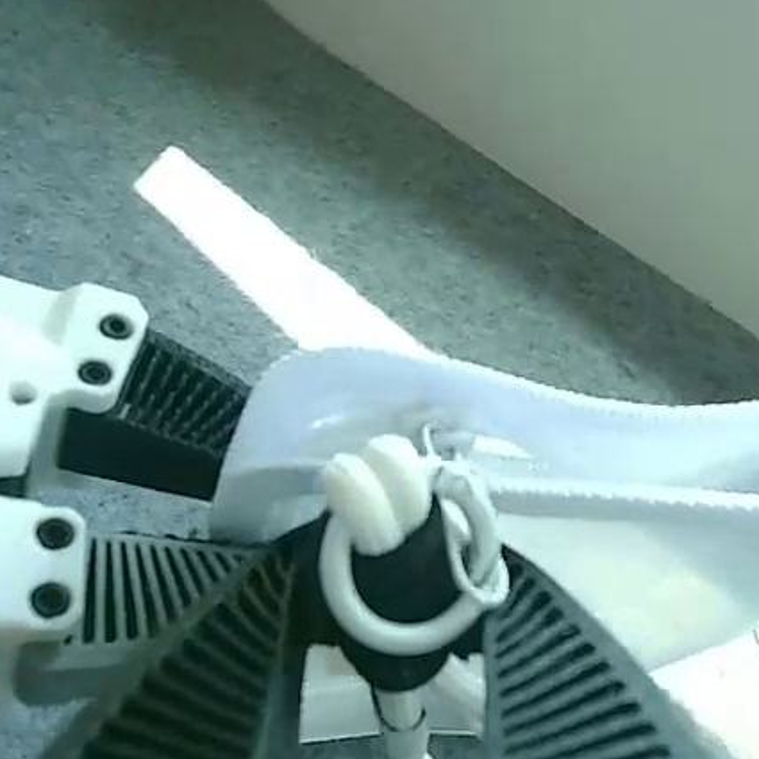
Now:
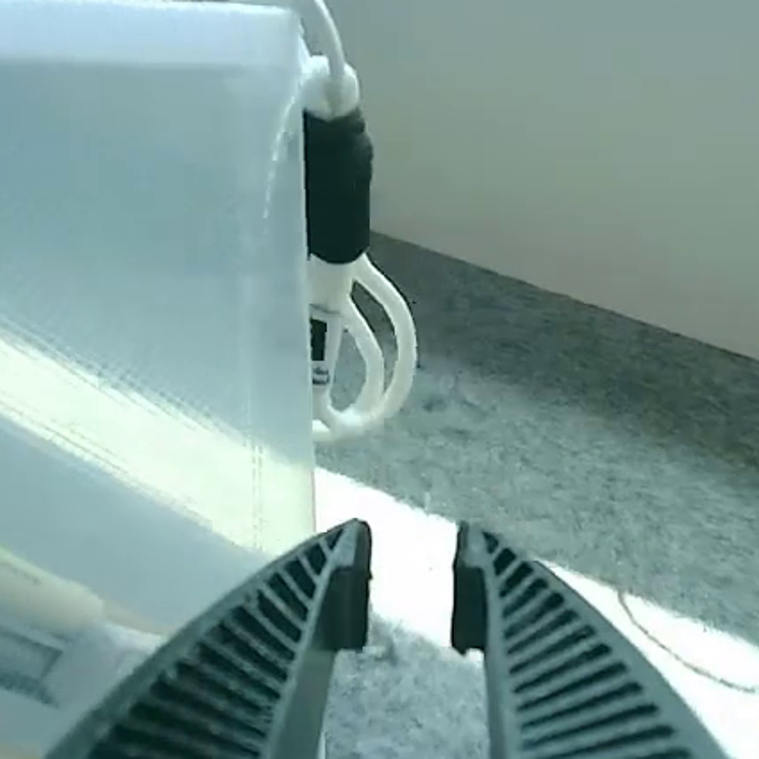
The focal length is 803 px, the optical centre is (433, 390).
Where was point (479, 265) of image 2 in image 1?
[708, 294]
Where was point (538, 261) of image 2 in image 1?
out of view
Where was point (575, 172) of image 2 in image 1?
out of view
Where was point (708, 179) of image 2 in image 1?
out of view
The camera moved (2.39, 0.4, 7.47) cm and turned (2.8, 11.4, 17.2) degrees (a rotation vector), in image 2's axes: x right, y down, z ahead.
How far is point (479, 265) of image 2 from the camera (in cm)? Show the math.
Match in image 1: (708, 294)
Lens distortion: small
With the camera's turn undone = (708, 294) rotated by (-2.8, -11.4, -17.2) degrees = (507, 286)
Parallax in x = 507 - 479 = 28 px
Pixels from centre = 507 - 433 = 74 px
Depth = (focal length · move right - pixels from centre · move ahead) / parallax = (803 · 2.39 - 74 · 7.47) / 28 = (1919.17 - 552.78) / 28 = 1366.39 / 28 = 48.8 cm
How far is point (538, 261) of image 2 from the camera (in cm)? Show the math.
Match in image 1: out of view, so can't triangulate
Estimated depth ≈ 48.1 cm
